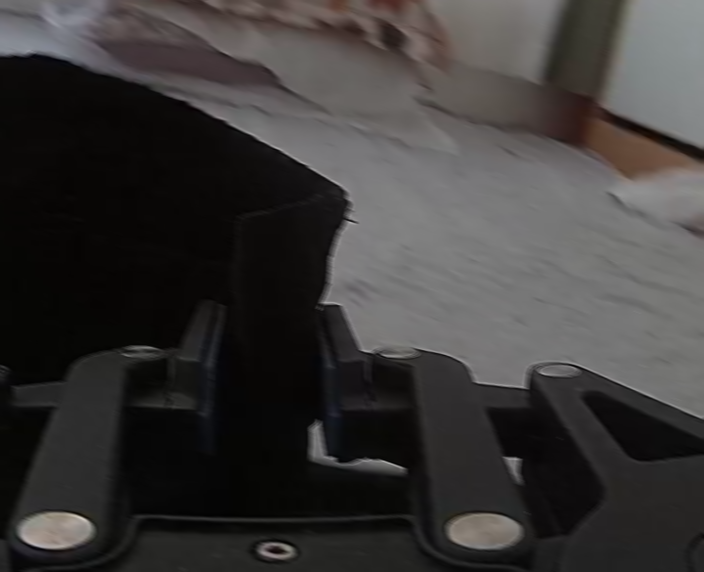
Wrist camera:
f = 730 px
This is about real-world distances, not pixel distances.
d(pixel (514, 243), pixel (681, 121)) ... 3.0ft
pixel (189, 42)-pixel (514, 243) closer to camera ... pixel (514, 243)
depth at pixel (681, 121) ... 5.2ft
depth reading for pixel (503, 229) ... 3.2ft
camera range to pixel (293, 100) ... 4.4ft
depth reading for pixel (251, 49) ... 4.2ft
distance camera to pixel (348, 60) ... 4.4ft
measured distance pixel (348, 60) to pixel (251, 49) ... 0.6ft
